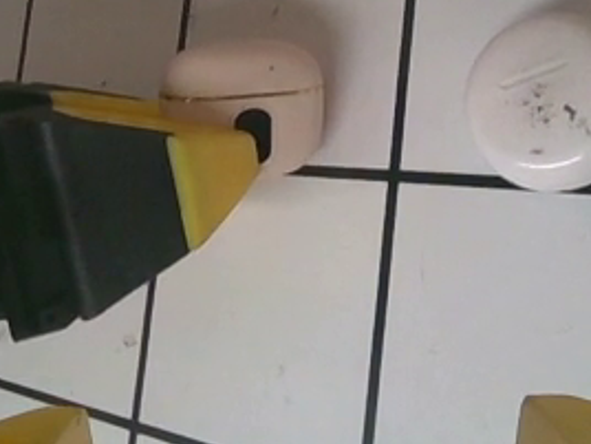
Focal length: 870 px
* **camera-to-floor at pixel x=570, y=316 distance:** 25 centimetres
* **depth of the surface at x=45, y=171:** 24 centimetres
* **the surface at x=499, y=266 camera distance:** 26 centimetres
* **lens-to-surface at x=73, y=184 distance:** 24 centimetres
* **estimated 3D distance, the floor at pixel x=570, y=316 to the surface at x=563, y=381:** 2 centimetres
